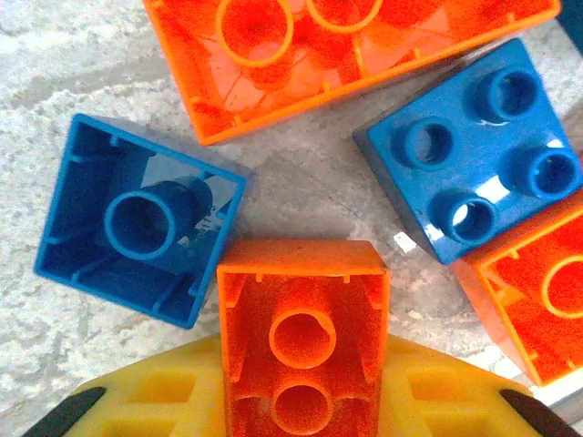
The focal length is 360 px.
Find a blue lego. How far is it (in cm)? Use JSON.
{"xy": [475, 157], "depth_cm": 6.7}
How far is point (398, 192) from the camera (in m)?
0.070
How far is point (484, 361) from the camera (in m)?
0.096
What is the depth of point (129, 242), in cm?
7.1
